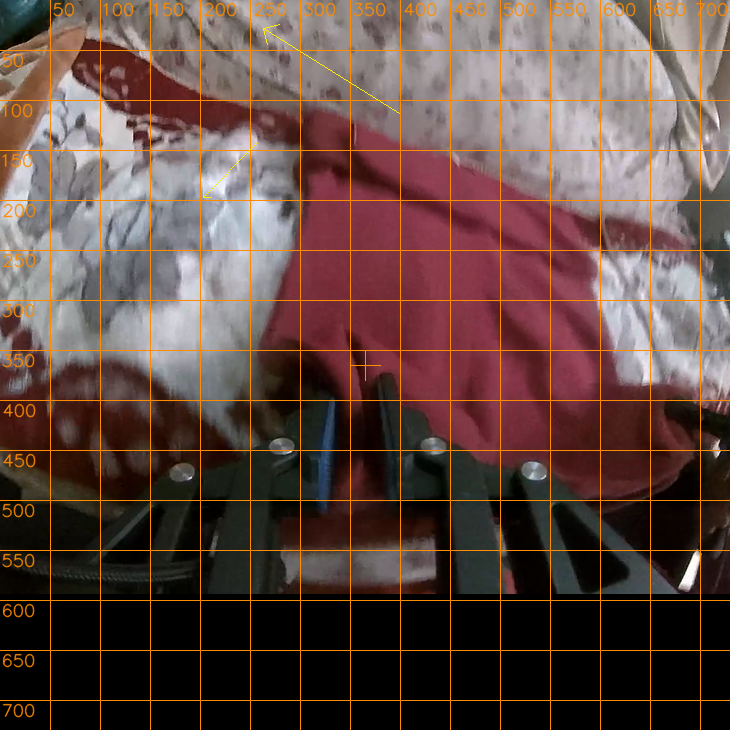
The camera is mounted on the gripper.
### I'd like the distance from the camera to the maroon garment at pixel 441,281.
264 millimeters

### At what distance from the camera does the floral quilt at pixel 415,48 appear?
400 millimeters

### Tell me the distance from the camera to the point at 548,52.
418 millimeters

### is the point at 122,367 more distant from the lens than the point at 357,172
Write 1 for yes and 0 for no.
0

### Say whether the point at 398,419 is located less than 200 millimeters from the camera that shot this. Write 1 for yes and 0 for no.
1

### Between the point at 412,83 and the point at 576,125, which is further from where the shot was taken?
the point at 576,125

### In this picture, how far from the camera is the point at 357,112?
445 millimeters

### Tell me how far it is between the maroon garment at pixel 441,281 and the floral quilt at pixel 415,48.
403 millimeters

